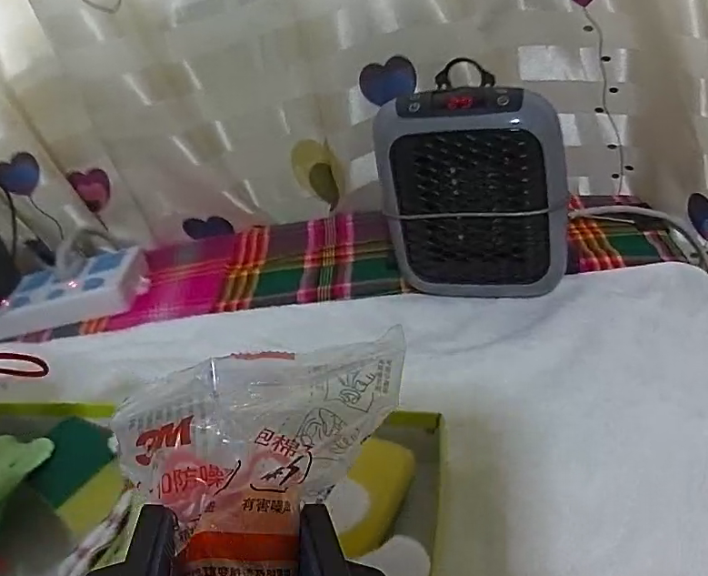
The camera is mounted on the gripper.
Tell me the distance from the camera to the spot at pixel 105,165. The z-distance from the camera to the spot at pixel 105,165 is 48.8 cm.
Depth reading at the spot at pixel 332,321? The distance between the camera and the spot at pixel 332,321 comes out to 36.9 cm.
is the spot at pixel 466,511 nearer to camera compared to the spot at pixel 236,417
Answer yes or no. no
